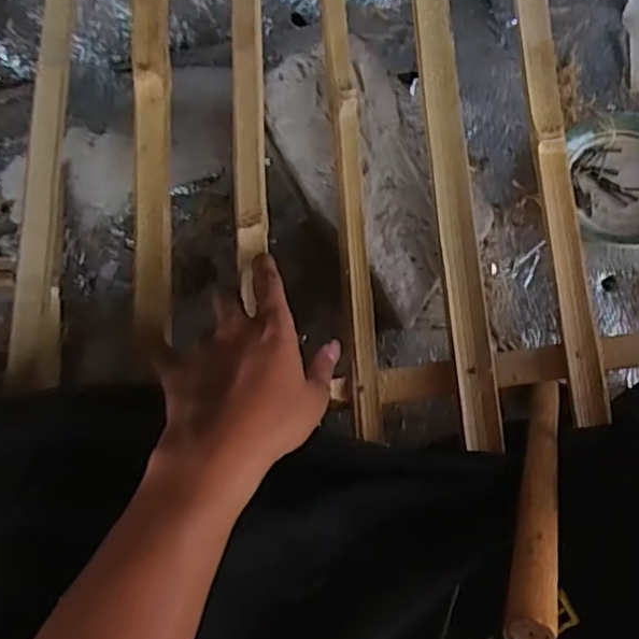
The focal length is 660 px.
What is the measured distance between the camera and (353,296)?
0.464m

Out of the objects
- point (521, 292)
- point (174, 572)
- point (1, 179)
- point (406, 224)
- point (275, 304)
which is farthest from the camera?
point (1, 179)

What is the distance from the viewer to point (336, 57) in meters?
0.524

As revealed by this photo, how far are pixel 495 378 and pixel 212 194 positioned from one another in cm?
31.3

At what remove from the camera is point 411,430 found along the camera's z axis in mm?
523

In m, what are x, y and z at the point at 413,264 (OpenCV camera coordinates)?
(0.070, -0.040, 0.476)

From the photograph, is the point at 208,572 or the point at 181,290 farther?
the point at 181,290

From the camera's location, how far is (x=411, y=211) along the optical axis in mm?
492

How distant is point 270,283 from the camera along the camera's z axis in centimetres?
42.9

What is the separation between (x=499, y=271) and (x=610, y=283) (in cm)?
9.8

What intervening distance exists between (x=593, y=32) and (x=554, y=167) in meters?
0.249

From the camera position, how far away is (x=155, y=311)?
0.480 metres

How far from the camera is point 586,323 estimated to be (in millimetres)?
437

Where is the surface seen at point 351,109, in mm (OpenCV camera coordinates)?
(26, -157, 500)

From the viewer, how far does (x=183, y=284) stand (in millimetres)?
583

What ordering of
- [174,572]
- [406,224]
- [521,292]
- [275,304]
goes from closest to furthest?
[174,572] → [275,304] → [406,224] → [521,292]

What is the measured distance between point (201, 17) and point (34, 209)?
354 millimetres

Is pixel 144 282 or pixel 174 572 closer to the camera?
pixel 174 572

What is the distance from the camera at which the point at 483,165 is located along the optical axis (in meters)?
0.590

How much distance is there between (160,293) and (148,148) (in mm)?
116

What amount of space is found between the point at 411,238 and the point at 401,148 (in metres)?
0.075

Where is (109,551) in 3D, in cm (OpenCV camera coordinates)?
(-9.7, 11.0, 32.2)

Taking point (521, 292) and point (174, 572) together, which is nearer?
point (174, 572)
